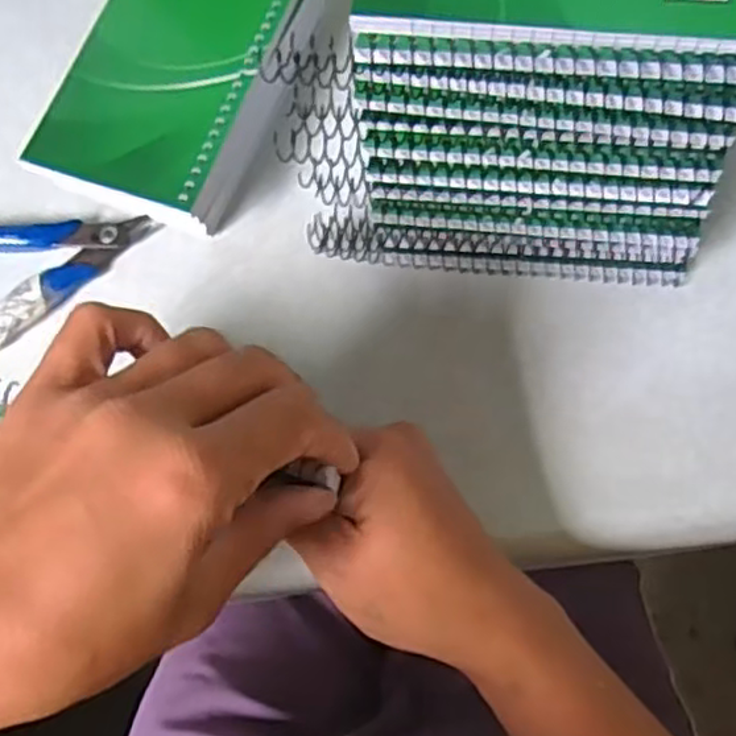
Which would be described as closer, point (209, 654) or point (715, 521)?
point (715, 521)

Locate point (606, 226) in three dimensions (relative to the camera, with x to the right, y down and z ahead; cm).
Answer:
(9.4, -5.6, 32.1)

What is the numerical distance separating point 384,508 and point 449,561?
28mm

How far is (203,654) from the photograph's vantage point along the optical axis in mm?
484

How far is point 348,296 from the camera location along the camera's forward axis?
36.9 cm

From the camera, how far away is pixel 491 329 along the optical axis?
356 mm

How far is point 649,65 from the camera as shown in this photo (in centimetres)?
25.1

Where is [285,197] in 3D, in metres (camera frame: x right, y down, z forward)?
(-0.038, -0.079, 0.385)

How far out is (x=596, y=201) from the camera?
1.012ft

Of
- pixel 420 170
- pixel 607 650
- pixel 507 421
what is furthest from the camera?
pixel 607 650

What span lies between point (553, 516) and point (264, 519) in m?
0.14

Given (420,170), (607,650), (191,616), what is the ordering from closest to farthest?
(191,616), (420,170), (607,650)

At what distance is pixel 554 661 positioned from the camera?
0.27m

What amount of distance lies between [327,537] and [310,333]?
0.11 m

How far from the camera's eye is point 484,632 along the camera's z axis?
27.3 cm

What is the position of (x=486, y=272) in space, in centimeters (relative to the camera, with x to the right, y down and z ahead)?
(5.3, -4.2, 36.1)

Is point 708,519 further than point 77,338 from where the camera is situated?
Yes

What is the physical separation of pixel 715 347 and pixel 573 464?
81 mm

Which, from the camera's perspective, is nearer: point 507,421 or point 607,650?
point 507,421

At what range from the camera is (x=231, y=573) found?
23.4 cm

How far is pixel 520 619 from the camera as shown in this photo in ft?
0.91

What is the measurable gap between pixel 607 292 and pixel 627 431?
0.205 feet

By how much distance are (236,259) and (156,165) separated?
53 millimetres
